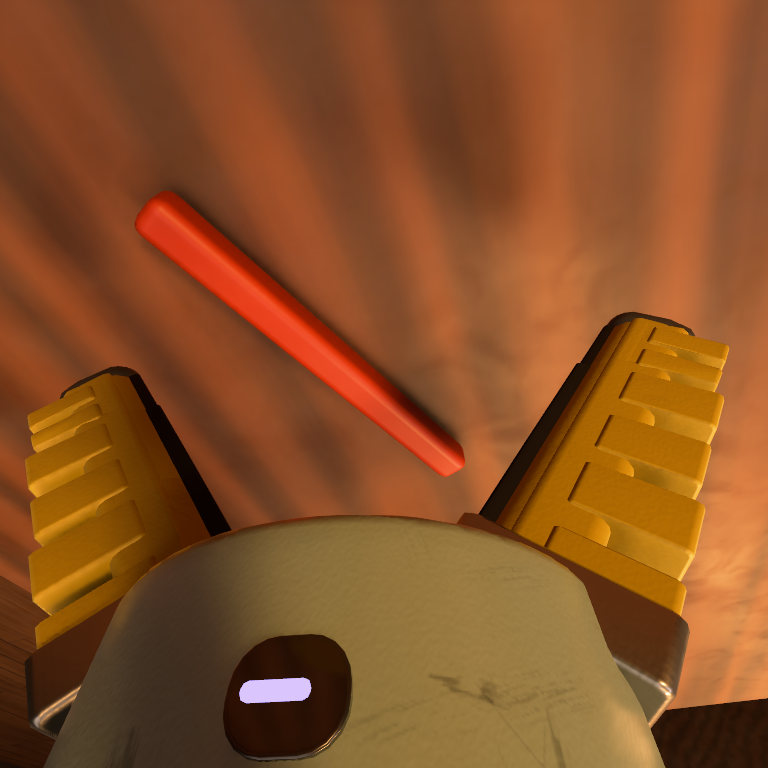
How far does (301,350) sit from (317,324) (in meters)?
0.011

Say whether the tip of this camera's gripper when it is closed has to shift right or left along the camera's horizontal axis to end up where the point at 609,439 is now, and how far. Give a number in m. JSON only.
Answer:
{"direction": "right", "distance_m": 0.040}

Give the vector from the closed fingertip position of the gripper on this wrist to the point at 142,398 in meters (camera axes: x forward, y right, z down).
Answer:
(-0.016, -0.052, 0.002)

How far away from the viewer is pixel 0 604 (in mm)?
1765

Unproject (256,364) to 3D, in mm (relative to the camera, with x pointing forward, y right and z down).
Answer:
(173, -50, -8)

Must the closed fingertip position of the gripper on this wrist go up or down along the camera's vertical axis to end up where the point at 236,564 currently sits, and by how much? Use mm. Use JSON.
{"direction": "down", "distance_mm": 16}

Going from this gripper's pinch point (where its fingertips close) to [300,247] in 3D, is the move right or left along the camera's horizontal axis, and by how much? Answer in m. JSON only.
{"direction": "left", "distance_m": 0.024}

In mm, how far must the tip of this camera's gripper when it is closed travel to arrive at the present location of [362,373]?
44

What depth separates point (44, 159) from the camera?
128 mm

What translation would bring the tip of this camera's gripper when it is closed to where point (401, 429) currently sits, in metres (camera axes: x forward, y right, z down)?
(0.057, 0.010, 0.017)

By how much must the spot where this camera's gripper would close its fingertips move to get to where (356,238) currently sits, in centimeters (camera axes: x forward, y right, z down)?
(2.4, -0.5, -4.8)

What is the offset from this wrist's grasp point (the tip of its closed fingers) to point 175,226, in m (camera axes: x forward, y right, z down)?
(0.008, -0.056, -0.046)

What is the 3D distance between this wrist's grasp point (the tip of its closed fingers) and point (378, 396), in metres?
0.047

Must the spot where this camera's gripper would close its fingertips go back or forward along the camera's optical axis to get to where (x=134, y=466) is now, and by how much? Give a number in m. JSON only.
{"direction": "back", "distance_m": 0.037}

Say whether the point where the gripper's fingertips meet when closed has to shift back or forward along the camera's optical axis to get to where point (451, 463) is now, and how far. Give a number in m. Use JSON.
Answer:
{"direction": "forward", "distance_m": 0.069}

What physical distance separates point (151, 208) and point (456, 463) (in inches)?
5.57

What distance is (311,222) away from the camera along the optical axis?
5.49 inches

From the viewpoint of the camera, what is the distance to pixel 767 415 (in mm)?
191

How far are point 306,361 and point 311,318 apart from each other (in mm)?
15

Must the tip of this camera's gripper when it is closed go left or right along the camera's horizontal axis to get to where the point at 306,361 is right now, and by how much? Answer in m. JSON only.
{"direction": "left", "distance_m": 0.024}
